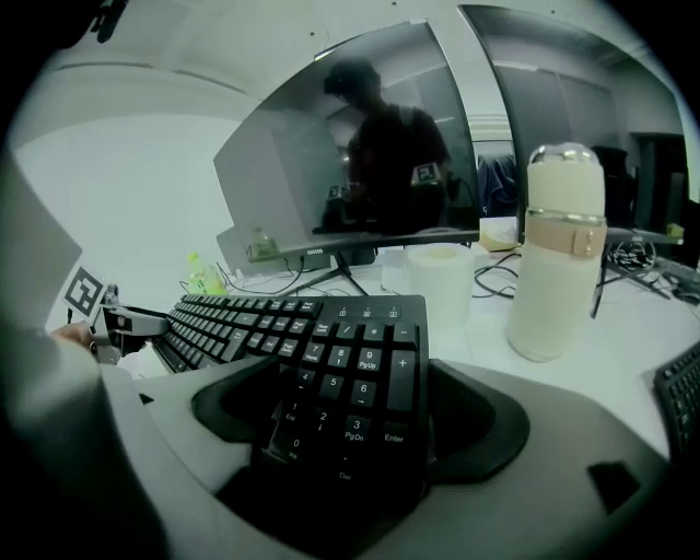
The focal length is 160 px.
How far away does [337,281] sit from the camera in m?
0.429

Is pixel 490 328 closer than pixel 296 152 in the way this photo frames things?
Yes

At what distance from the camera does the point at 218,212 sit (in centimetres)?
124.6

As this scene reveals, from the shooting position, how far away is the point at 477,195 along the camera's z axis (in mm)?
179

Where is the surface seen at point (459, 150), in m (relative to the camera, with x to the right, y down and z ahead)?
(0.140, -0.166, 0.159)

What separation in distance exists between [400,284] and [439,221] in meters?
0.136

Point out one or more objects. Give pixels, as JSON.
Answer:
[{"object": "keyboard", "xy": [339, 372]}]

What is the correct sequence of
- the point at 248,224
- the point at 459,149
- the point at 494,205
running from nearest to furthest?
the point at 459,149, the point at 248,224, the point at 494,205

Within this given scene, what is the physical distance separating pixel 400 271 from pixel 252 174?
0.409m

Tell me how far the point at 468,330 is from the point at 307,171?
1.207 ft

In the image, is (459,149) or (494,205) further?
(494,205)

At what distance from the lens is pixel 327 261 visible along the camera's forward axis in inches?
21.12

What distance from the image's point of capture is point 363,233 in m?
0.284

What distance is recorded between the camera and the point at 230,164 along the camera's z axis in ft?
1.088

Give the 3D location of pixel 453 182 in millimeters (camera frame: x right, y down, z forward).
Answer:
(137, -130, 185)

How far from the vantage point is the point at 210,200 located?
1.165 m

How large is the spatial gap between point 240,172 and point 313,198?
0.820 ft

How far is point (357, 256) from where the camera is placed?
1.544 feet
